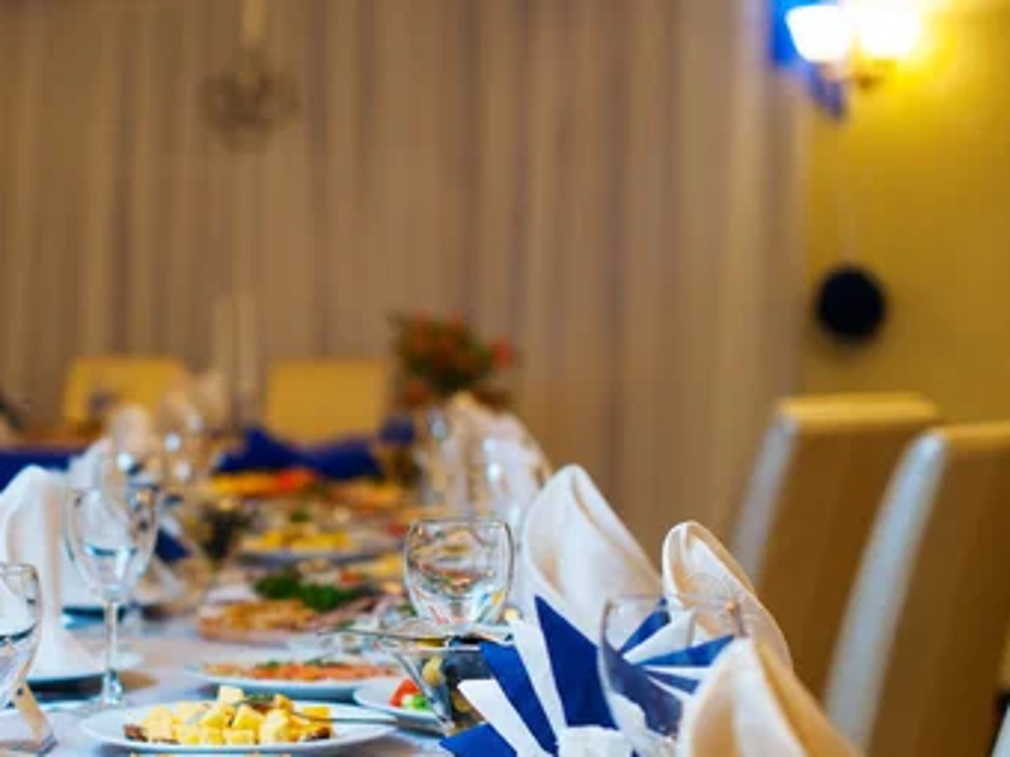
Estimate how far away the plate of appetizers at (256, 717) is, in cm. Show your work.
Endpoints: (81, 721), (392, 729)
Real size ≈ 26.2 cm
Apparent size = √((392 − 81)² + (729 − 721)²) = 311 px
Focal length ≈ 2280 px
Depth = focal length × real size / apparent size = 2280 × 26.2 / 311 = 192.1 cm
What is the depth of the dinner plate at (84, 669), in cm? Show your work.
Endpoints: (28, 674), (141, 666)
Real size ≈ 11.3 cm
Apparent size = √((141 − 28)² + (674 − 666)²) = 113 px
Depth = focal length × real size / apparent size = 2280 × 11.3 / 113 = 228.0 cm
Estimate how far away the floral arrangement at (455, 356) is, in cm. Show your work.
Endpoints: (391, 358), (518, 358)
Real size ≈ 32.2 cm
Apparent size = 518 − 391 = 127 px
Depth = focal length × real size / apparent size = 2280 × 32.2 / 127 = 578.1 cm
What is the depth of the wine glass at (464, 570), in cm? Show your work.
Endpoints: (457, 518), (457, 636)
Real size ≈ 9.7 cm
Apparent size = 636 − 518 = 118 px
Depth = focal length × real size / apparent size = 2280 × 9.7 / 118 = 187.4 cm
